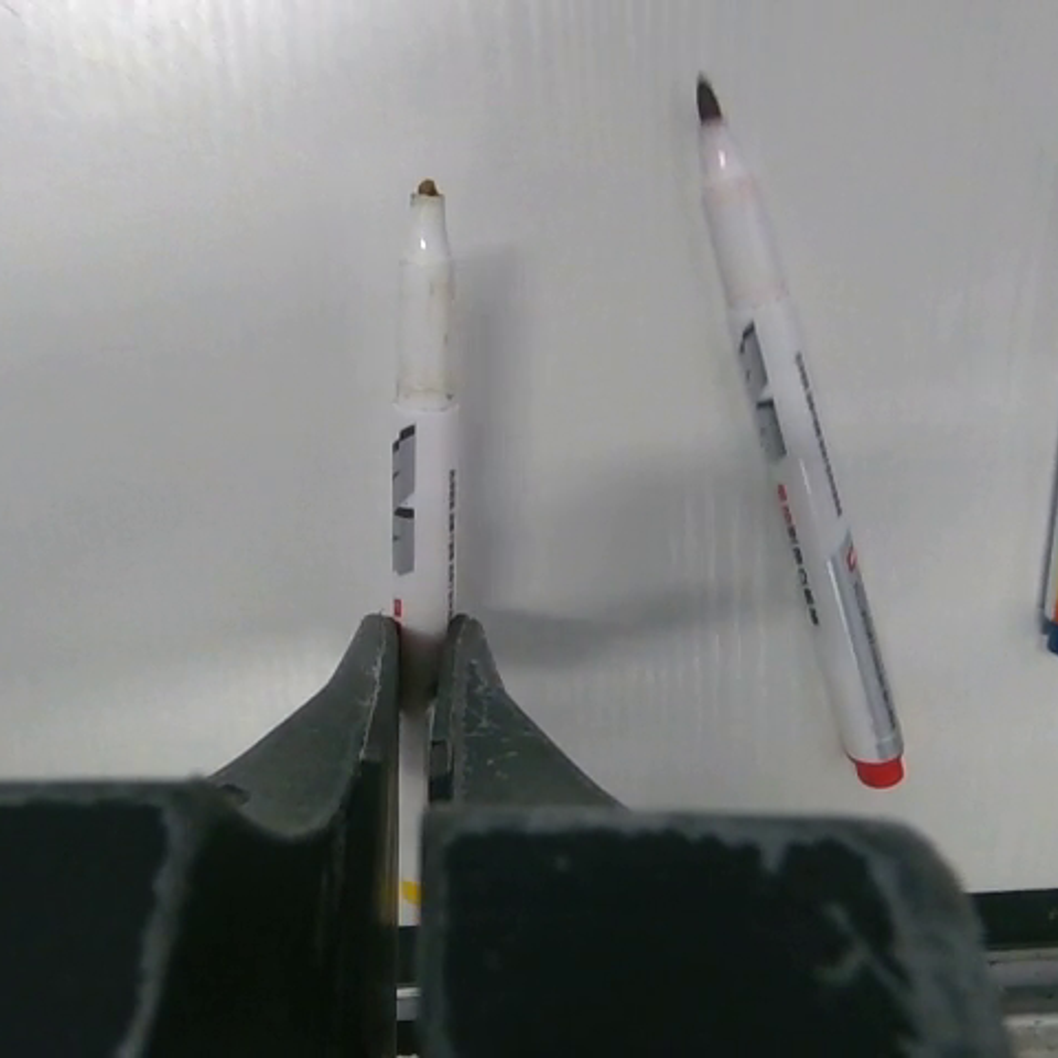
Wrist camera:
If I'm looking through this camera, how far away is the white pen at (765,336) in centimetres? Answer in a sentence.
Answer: From the lens, the white pen at (765,336) is about 14.3 cm away.
